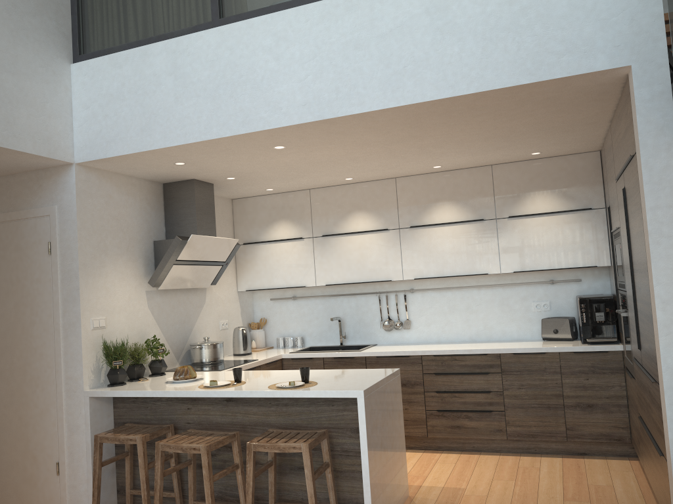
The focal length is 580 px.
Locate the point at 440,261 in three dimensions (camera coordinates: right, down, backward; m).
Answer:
(0.92, 0.08, -5.18)

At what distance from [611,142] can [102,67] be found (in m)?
3.48

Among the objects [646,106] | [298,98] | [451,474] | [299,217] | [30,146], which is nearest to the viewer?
[646,106]

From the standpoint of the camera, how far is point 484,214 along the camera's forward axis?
5.06m

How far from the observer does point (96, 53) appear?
400cm

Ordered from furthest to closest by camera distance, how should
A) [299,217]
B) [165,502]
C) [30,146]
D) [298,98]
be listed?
[299,217] > [165,502] > [30,146] > [298,98]

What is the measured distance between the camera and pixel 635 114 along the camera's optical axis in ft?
9.26

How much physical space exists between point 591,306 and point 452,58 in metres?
2.52

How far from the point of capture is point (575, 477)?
405 centimetres

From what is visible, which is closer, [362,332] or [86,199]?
[86,199]

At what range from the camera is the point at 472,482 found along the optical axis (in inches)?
161

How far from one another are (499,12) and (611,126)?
1335 mm

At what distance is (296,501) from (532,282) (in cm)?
283

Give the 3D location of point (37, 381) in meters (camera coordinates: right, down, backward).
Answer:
(-2.08, 0.90, -4.06)

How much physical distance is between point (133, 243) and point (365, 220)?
207 centimetres

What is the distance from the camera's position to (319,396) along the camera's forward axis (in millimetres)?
3315

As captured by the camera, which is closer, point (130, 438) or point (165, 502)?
point (130, 438)

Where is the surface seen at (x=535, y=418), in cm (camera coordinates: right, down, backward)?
(158, 132, -461)

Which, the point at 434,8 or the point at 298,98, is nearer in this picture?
the point at 434,8

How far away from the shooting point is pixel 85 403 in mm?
3905

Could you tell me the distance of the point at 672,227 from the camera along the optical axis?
2720 mm

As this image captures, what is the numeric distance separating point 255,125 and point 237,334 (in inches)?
99.5

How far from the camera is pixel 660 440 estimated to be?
297cm
